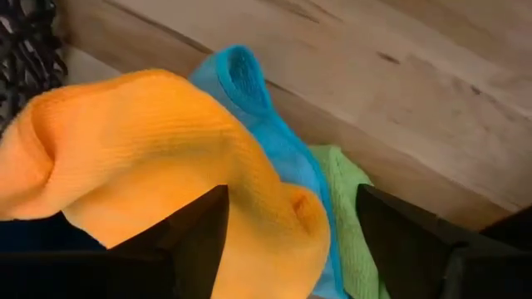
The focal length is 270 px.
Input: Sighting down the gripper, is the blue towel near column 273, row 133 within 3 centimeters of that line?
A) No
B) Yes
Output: B)
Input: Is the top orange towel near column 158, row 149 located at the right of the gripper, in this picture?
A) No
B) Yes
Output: A)
